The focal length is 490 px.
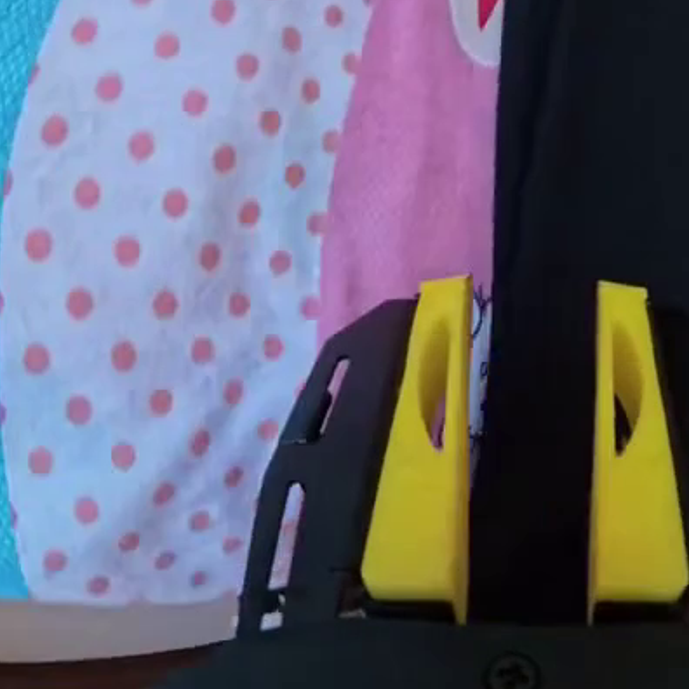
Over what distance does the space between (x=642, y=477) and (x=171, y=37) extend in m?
0.162

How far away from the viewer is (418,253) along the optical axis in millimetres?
193

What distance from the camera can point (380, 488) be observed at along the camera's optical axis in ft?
0.264

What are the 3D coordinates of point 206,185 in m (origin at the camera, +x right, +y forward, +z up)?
(-0.044, 0.146, 0.045)

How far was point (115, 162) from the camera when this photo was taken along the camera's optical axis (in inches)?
5.18

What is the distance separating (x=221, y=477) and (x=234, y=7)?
14.9cm

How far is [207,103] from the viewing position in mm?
139

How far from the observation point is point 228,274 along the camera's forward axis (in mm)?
158

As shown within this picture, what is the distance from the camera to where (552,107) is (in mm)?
215

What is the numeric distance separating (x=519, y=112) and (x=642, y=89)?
4.71 inches

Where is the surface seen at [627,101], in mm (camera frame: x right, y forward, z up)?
(164, 240, 151)

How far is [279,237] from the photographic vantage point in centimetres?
16.4

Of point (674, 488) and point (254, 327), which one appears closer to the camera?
point (674, 488)

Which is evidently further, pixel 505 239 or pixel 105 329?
pixel 505 239

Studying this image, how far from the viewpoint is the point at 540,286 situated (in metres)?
0.240

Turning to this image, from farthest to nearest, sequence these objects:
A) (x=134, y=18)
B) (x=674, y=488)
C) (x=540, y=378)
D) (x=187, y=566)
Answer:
1. (x=540, y=378)
2. (x=187, y=566)
3. (x=134, y=18)
4. (x=674, y=488)

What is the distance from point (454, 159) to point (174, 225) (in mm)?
116

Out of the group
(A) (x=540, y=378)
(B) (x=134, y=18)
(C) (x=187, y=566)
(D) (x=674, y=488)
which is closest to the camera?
(D) (x=674, y=488)

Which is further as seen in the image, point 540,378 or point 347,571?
point 540,378

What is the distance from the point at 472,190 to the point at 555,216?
0.213 feet

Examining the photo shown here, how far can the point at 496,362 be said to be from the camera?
0.232 metres

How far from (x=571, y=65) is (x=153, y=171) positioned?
0.214m

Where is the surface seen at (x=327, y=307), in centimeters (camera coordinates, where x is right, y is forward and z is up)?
(-0.6, 17.9, 1.3)
